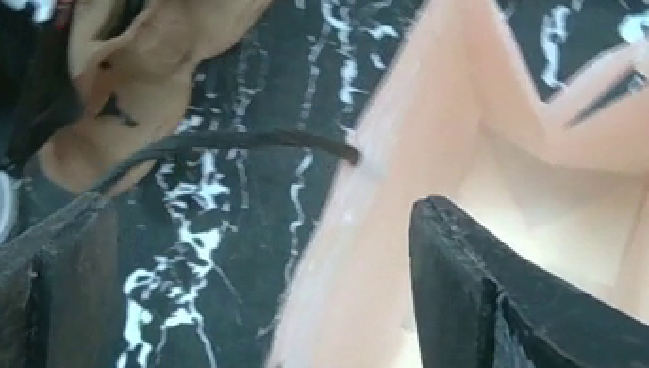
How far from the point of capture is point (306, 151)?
1.768 feet

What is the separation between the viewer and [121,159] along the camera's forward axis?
1.714 feet

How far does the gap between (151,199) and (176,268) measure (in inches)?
1.99

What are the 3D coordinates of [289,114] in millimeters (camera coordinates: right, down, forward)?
(-24, -47, 543)

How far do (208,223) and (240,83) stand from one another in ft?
0.316

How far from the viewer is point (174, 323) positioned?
0.538 m

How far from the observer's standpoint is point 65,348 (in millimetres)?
116

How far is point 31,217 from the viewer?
1.874 feet

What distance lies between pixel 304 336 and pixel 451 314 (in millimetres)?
145

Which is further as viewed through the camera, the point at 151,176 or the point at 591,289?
the point at 151,176

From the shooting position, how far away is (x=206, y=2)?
52.5 cm

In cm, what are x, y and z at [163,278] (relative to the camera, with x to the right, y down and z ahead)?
(-10.7, 6.1, 54.4)

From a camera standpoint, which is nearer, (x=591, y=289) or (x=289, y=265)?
(x=591, y=289)

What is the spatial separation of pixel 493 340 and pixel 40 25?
0.310 meters

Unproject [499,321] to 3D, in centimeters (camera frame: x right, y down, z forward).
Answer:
(1.9, 1.5, 9.0)

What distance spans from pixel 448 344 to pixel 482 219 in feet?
1.319

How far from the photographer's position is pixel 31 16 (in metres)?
0.348

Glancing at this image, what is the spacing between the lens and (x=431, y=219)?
13.0 cm

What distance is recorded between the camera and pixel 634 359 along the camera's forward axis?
7.5cm

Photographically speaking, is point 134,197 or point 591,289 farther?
point 134,197
